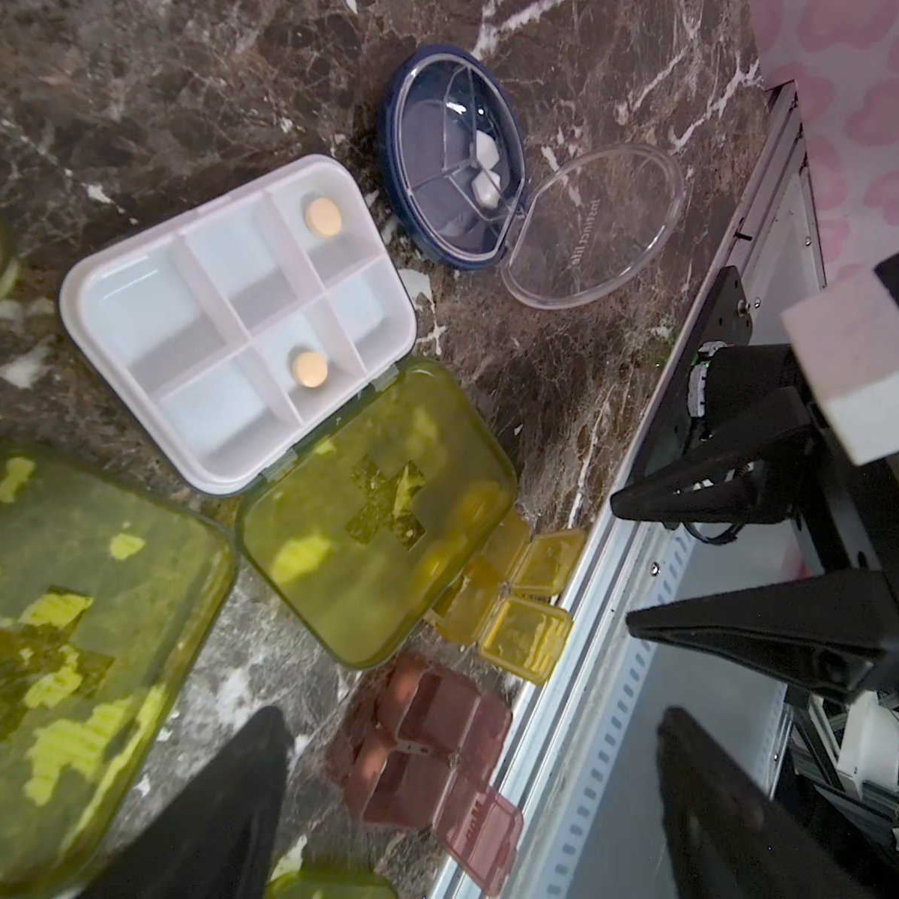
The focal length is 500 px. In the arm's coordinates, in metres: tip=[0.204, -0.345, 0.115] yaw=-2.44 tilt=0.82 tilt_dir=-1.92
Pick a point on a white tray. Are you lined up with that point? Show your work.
White tray: at (195, 307)
Where the gripper would land, going straight down: (259, 584)
Gap right in the image ~ -0.021 m
Gap up in the image ~ 0.082 m
Image right, in the arm's axes = (cos(yaw), sin(yaw)) = (cos(-2.44), sin(-2.44)) = (-0.764, -0.645)
Image up, in the arm's axes = (-sin(yaw), cos(yaw)) = (0.645, -0.764)
Move = gap right * image right + gap up * image up = -0.021 * (-0.764, -0.645) + 0.082 * (0.645, -0.764) = (0.069, -0.049) m
Goal = tip + move = (0.204, -0.345) + (0.069, -0.049) = (0.273, -0.394) m
Distance to move = sqrt(0.069**2 + (-0.049)**2) = 0.085 m
Lined up (within 0.02 m)? 0.085 >= 0.02, so no
